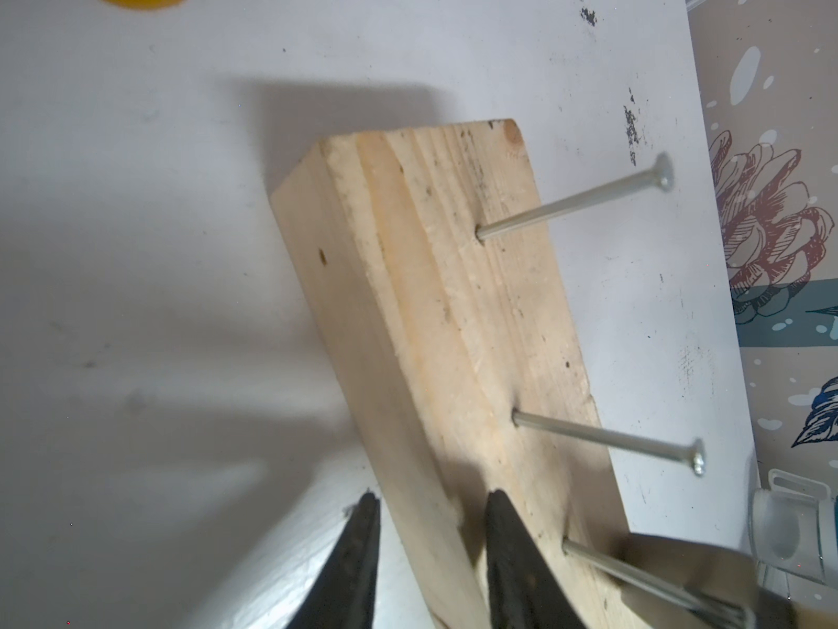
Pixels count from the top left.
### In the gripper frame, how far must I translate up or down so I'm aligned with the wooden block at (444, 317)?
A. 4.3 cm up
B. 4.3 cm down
A

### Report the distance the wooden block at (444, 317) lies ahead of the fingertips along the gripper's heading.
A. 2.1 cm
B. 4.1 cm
A

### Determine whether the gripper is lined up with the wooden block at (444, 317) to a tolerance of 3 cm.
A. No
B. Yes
A

